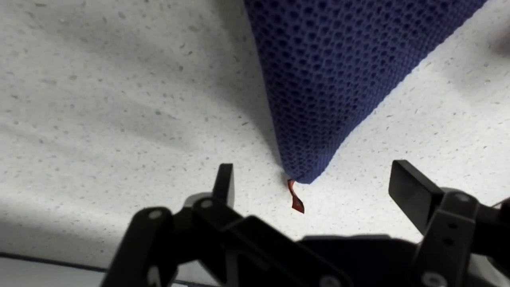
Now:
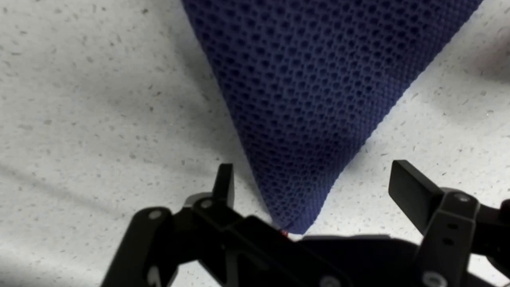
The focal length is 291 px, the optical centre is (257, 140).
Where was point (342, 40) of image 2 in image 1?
[380, 12]
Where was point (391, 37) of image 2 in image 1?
[423, 11]
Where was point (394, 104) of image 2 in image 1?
[409, 72]
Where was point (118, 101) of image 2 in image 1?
[148, 59]
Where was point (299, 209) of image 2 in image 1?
[312, 164]
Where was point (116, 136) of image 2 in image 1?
[143, 93]
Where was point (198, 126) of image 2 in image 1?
[225, 86]
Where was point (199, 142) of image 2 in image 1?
[224, 101]
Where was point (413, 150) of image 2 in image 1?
[415, 112]
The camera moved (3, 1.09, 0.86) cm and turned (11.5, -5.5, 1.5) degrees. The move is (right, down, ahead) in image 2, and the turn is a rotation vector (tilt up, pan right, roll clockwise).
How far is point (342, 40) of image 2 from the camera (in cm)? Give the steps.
In image 1: (380, 12)
Lens distortion: small
Corrected for the turn = (380, 12) rotated by (-11.5, 5.5, -1.5) degrees = (402, 70)
Disparity in x = 402 − 342 = 60 px
Pixels from centre = 402 − 257 = 145 px
Depth = (focal length × move right − pixels from centre × move ahead) / disparity = (291 × 3 − 145 × 0.86) / 60 = (873 − 124.7) / 60 = 748.3 / 60 = 12.5 cm
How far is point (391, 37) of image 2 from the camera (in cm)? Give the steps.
In image 1: (423, 11)
Lens distortion: small
Corrected for the turn = (423, 11) rotated by (-11.5, 5.5, -1.5) degrees = (446, 66)
Disparity in x = 446 − 391 = 55 px
Pixels from centre = 446 − 257 = 189 px
Depth = (focal length × move right − pixels from centre × move ahead) / disparity = (291 × 3 − 189 × 0.86) / 55 = (873 − 162.54) / 55 = 710.46 / 55 = 12.9 cm
